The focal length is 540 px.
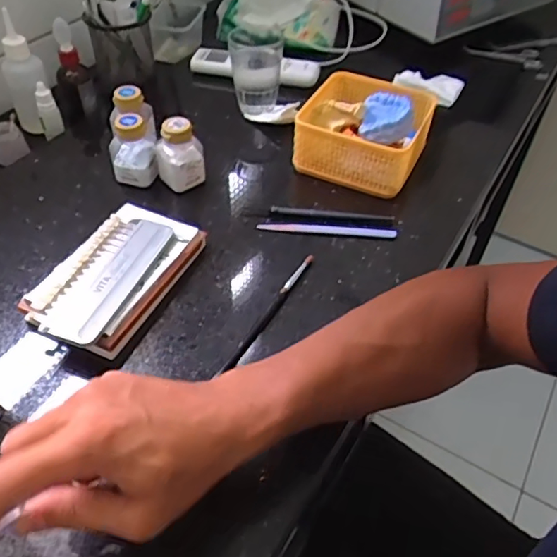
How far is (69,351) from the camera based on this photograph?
451 mm

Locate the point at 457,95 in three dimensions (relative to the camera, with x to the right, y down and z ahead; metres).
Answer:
(0.256, -0.261, 0.777)

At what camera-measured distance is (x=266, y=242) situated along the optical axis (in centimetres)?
55.3

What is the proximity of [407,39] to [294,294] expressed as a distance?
0.62 m

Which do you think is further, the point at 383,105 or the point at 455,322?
the point at 383,105

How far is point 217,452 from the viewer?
316 millimetres

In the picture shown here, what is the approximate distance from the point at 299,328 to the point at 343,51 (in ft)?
1.87

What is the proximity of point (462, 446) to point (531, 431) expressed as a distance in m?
0.14

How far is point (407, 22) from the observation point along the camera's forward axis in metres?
1.15

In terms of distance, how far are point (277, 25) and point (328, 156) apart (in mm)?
438

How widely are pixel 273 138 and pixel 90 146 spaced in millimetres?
256

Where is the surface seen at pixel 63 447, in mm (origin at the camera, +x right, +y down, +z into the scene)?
(-112, 88, 282)

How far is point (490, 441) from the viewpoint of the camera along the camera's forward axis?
44.48 inches

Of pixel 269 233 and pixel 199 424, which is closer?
pixel 199 424

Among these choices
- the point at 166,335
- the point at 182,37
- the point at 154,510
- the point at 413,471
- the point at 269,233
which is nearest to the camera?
the point at 154,510

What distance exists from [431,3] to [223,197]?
754 millimetres

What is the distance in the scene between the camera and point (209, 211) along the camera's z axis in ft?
1.93

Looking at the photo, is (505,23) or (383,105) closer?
(383,105)

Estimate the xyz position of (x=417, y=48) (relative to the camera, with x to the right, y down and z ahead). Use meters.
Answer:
(0.230, -0.382, 0.903)

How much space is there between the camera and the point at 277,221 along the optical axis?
567 millimetres

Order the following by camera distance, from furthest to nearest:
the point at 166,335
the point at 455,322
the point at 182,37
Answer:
the point at 182,37
the point at 166,335
the point at 455,322

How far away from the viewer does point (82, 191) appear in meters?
0.59

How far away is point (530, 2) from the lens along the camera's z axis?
95.0 cm
